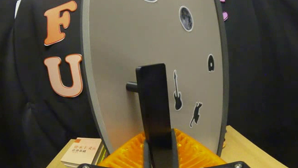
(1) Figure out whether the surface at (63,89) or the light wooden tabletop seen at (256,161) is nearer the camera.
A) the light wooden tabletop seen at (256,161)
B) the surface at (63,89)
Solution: A
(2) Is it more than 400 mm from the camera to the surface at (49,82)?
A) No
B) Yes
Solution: B
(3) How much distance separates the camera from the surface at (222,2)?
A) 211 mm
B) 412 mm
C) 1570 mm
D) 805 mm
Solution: D
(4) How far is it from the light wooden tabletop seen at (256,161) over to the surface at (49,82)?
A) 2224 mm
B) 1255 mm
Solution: B
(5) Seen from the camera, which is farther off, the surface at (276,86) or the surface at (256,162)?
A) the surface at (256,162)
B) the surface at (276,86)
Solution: B
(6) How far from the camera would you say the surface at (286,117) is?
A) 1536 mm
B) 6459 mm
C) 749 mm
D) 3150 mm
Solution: C
